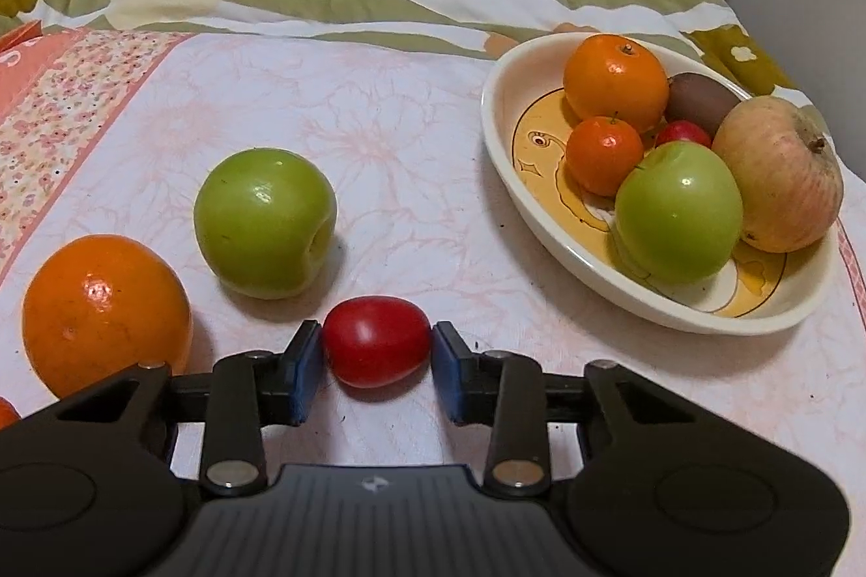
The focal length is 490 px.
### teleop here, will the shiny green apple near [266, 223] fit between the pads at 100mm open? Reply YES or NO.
YES

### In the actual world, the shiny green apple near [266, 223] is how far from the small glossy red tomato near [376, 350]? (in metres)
Best guess: 0.053m.

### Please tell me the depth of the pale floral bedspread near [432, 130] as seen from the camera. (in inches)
Roughly 9.5in from the viewpoint.

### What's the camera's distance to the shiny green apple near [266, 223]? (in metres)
Depth: 0.151m.

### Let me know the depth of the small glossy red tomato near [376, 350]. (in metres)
The small glossy red tomato near [376, 350] sits about 0.145m away.

